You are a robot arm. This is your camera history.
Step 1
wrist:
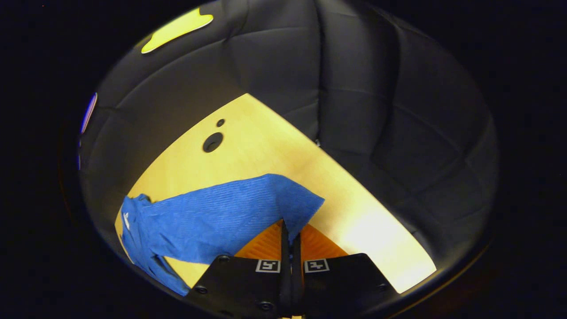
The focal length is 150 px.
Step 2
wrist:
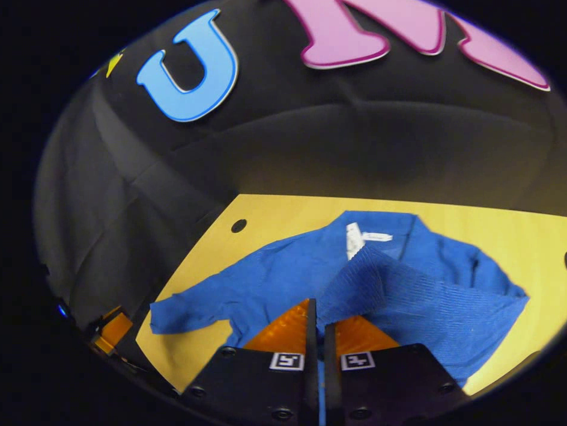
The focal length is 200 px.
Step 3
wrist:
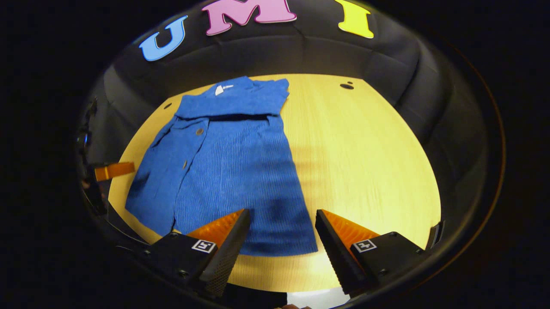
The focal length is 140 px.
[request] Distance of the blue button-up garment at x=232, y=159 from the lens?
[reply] approximately 0.238 metres
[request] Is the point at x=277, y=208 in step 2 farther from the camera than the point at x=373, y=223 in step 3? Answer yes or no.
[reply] yes
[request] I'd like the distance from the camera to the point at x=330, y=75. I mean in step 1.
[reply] approximately 0.372 metres
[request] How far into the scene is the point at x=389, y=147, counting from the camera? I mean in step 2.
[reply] approximately 0.263 metres
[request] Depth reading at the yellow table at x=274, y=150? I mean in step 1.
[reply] approximately 0.216 metres
